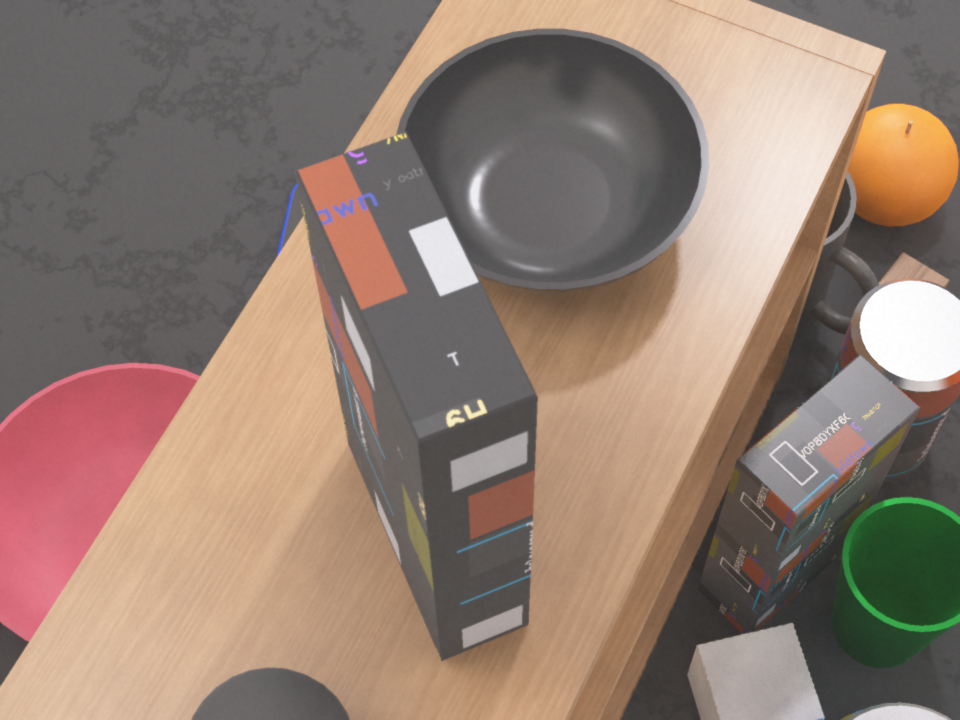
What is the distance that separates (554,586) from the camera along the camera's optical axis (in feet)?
1.96

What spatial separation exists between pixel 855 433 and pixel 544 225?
19.6cm

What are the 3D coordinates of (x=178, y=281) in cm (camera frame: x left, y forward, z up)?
(18.2, 100.6, 4.7)

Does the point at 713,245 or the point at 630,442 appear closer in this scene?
the point at 630,442

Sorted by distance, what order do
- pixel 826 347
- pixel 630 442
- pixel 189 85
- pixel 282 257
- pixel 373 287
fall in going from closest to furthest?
pixel 373 287
pixel 630 442
pixel 282 257
pixel 826 347
pixel 189 85

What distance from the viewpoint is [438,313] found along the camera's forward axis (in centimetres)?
44.2

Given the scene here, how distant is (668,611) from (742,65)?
0.32 metres

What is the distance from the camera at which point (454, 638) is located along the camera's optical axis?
570 mm

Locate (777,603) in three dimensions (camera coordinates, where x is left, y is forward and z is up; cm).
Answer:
(-15.8, 88.2, -12.9)

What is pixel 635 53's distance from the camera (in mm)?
667

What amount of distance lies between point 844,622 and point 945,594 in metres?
0.06

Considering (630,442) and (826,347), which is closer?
(630,442)

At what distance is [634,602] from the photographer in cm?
74.4

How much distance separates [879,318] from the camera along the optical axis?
0.85 metres

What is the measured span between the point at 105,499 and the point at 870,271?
442 mm

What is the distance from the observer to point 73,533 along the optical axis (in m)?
0.93

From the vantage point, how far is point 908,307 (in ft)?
2.79
